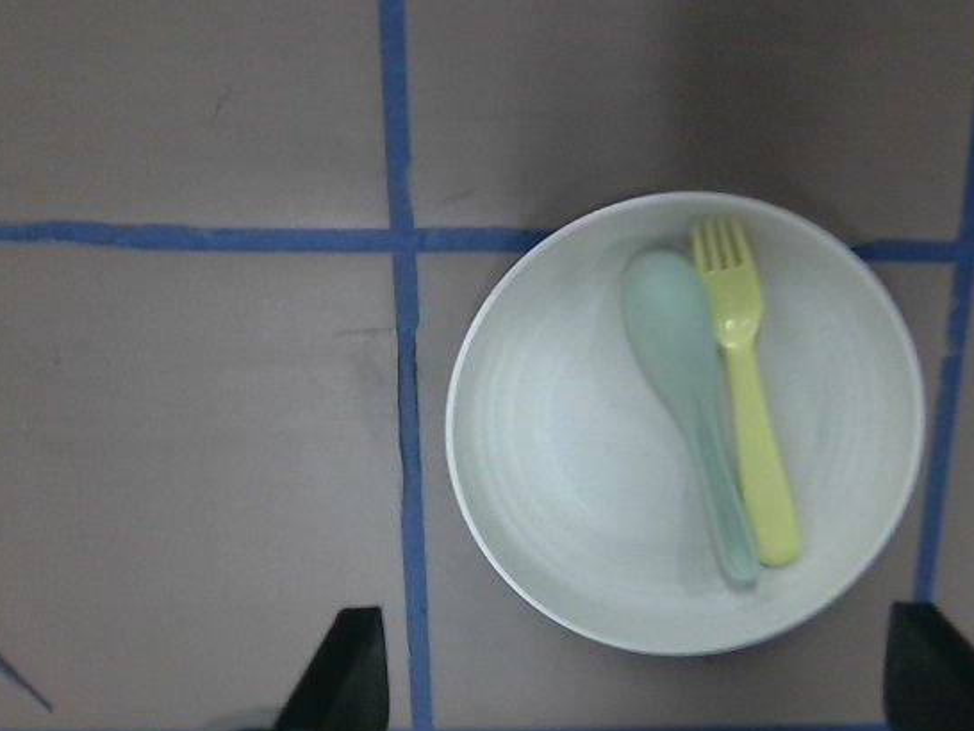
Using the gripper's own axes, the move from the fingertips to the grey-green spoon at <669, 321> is 23 mm right, 41 mm up and 202 mm forward.
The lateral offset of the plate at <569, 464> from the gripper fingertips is 18 mm left.
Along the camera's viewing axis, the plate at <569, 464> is 369 mm out.
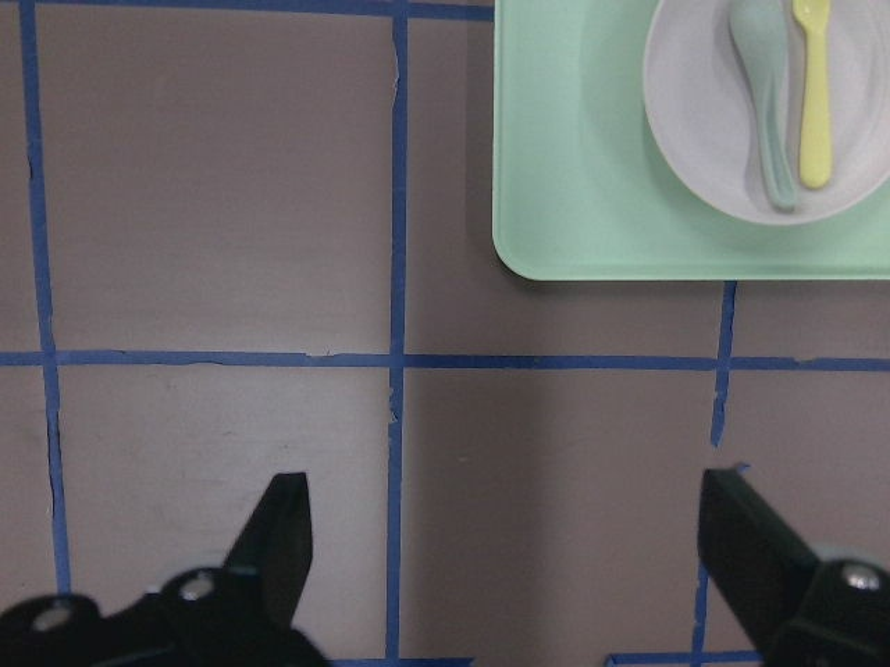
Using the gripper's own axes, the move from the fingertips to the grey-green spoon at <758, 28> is 181 mm right, 179 mm up and 316 mm forward.
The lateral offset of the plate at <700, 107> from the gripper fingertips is 145 mm right.
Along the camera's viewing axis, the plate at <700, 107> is 436 mm out.
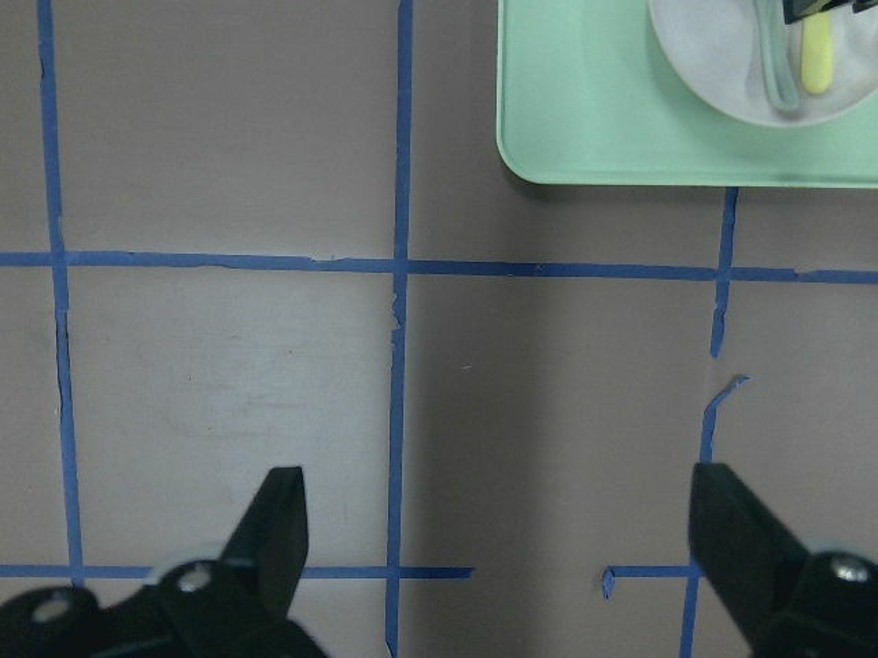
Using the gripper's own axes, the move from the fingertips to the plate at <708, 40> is 157 mm right, 172 mm up and 322 mm forward.
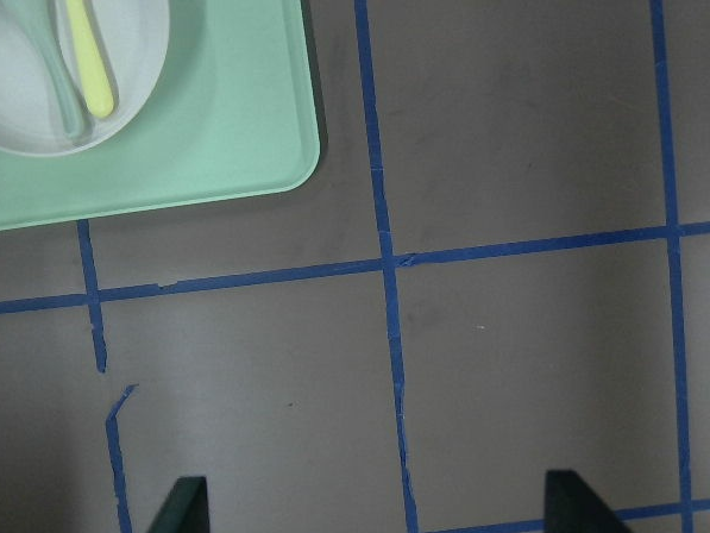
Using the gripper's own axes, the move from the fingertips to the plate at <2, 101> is 271 mm left, 174 mm up and 285 mm forward.
